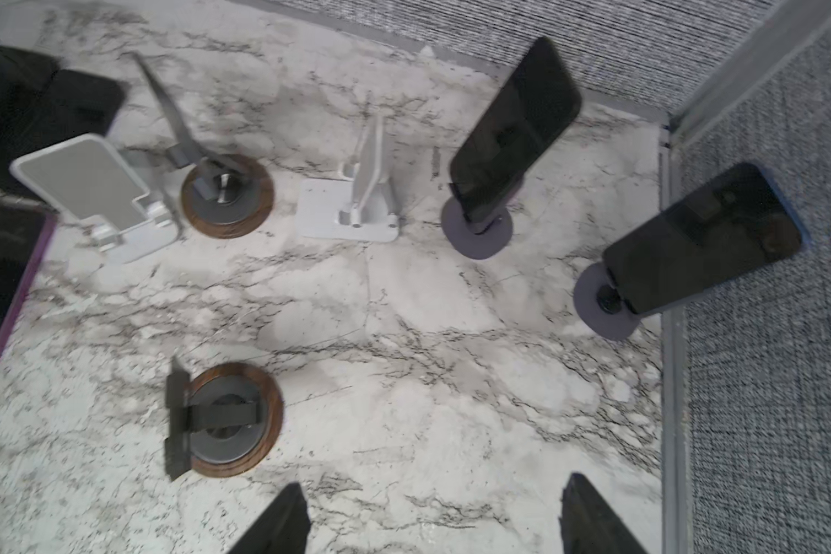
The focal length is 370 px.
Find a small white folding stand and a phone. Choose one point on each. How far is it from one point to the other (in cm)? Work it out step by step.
Small white folding stand: pixel (80, 176), depth ≈ 30.9 cm
Phone: pixel (535, 105), depth ≈ 29.2 cm
Difference across the image ≈ 37.7 cm
Depth difference = 30.9 - 29.2 = 1.7 cm
Straight-line distance = √(difference across the image² + depth difference²) = √(37.7² + 1.7²) = 37.7 cm
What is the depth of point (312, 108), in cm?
44.8
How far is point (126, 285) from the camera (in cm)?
36.4
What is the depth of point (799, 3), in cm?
39.4
